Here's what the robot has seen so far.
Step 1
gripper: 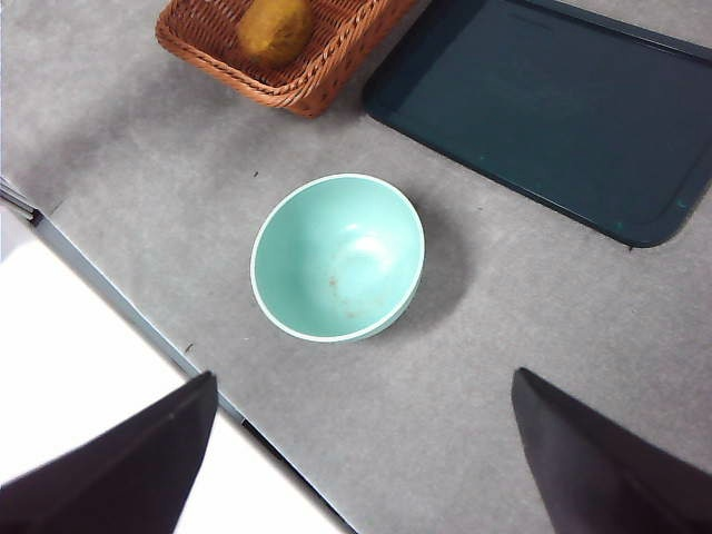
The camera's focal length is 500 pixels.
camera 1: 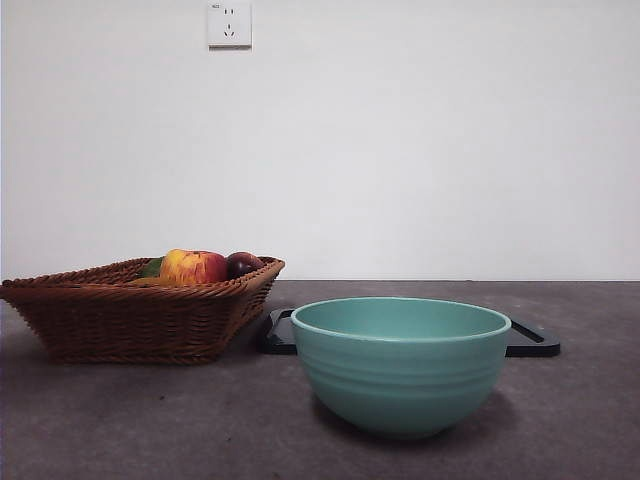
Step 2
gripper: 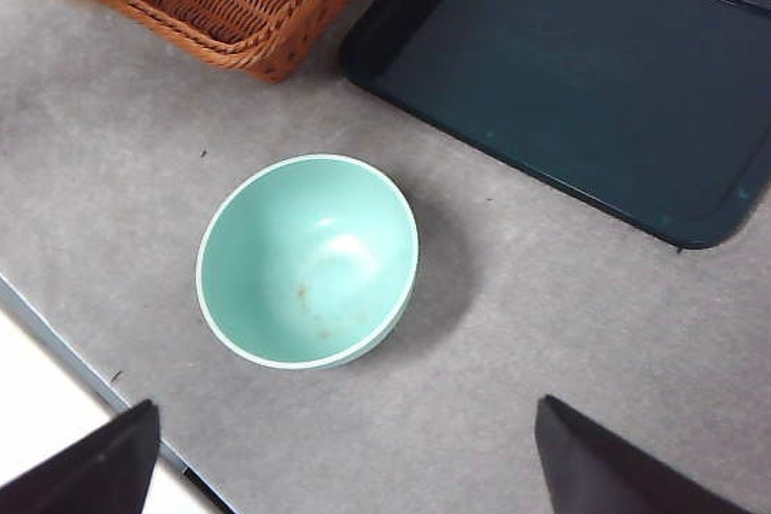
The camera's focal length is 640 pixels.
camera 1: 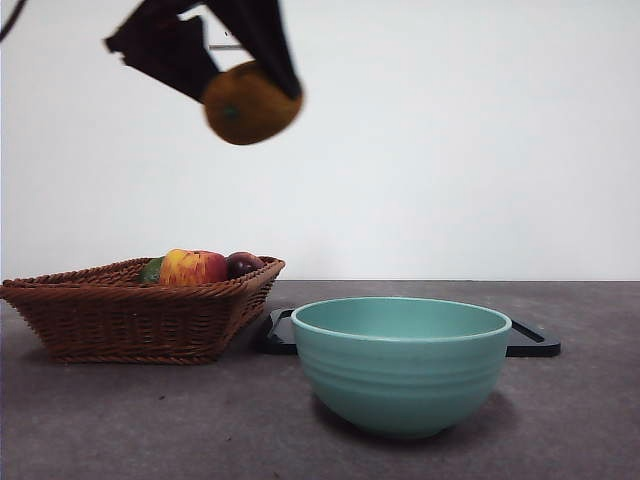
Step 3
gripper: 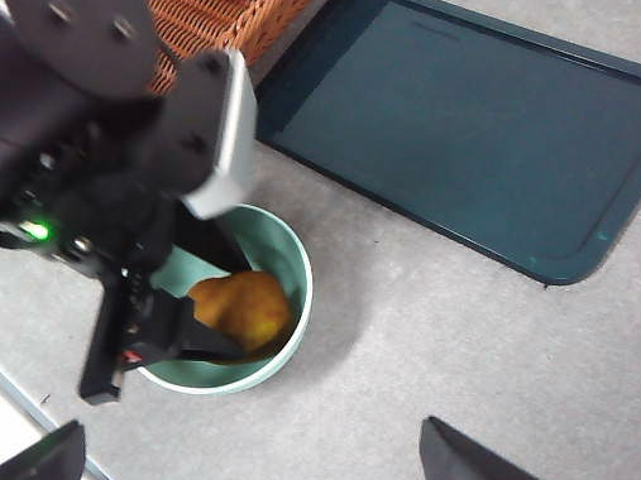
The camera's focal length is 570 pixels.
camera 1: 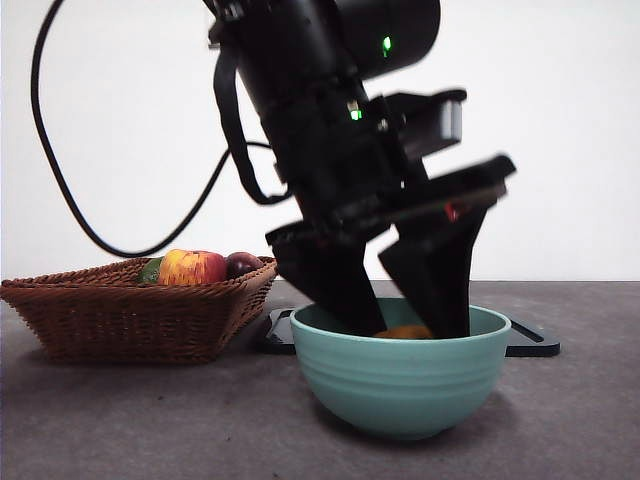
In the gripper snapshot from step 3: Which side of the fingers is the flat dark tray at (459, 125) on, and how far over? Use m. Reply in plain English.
The left/right gap between the gripper fingers and the flat dark tray at (459, 125) measures 0.140 metres right.
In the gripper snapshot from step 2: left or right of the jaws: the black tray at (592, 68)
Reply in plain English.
With the gripper as reference, the black tray at (592, 68) sits to the right.
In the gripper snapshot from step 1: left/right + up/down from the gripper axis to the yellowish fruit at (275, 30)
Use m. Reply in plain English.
Centering the claw on the yellowish fruit at (275, 30) means moving it 0.076 metres left and 0.103 metres up.
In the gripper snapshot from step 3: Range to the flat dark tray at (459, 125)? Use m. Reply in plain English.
From where the picture was taken, the flat dark tray at (459, 125) is about 0.389 metres away.
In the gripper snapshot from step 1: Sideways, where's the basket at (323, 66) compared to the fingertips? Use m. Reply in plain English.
Seen from the wrist camera, the basket at (323, 66) is offset from the fingertips by 0.032 metres left.
